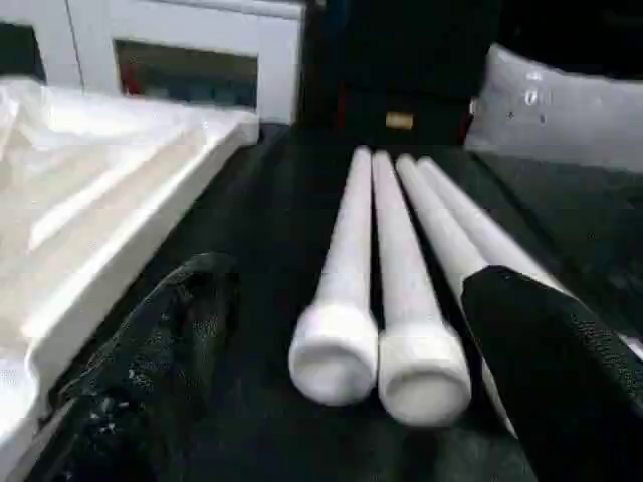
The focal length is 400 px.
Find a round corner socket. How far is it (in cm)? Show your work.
Position in the image: (334, 348)
Endpoints: (329, 405), (337, 304)
Size in pixels = √((337 − 329)² + (405 − 304)²) = 101 px
Real size ≈ 6.1 cm
Depth = focal length × real size / size in pixels = 400 × 6.1 / 101 = 24.2 cm
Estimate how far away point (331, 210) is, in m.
0.46
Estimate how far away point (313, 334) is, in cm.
22.4
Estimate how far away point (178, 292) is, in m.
0.08
